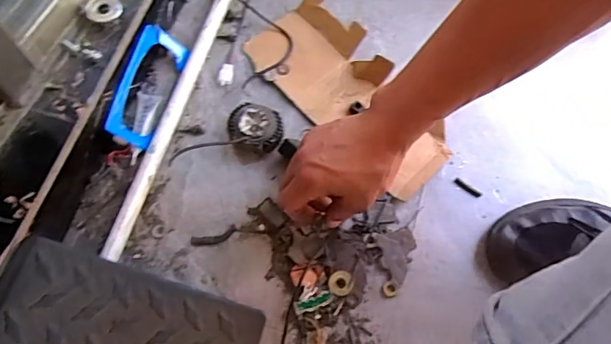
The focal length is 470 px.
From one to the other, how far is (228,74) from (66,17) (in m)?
0.20

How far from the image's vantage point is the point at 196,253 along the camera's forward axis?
1.791 ft

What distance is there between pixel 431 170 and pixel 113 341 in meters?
0.40

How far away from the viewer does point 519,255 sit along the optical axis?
515mm

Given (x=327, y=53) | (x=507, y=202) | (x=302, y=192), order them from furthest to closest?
(x=327, y=53)
(x=507, y=202)
(x=302, y=192)

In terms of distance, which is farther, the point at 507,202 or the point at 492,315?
the point at 507,202

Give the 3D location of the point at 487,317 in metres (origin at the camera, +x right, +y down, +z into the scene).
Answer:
(0.097, 0.077, 0.251)

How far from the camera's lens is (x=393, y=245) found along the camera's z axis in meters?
0.55

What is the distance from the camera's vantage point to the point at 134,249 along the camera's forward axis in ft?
1.79

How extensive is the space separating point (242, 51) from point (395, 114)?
0.31 metres

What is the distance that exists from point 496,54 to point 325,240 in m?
0.28

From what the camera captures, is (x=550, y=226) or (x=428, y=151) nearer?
(x=550, y=226)

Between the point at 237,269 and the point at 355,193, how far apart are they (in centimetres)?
17.5

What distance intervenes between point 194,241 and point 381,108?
0.882 ft

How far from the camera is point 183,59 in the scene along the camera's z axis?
2.066ft

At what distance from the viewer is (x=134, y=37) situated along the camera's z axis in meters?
0.58

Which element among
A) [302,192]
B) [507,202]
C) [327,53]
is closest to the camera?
[302,192]

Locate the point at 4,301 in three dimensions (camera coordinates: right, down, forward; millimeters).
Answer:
(-288, 124, 452)

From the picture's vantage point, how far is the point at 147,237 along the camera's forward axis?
55.2 cm

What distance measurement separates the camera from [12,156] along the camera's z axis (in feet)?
1.63

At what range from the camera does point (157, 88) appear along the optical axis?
626 mm

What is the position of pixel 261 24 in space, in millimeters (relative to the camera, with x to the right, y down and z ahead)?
(-62, -208, 667)

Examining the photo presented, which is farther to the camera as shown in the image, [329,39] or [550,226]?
[329,39]
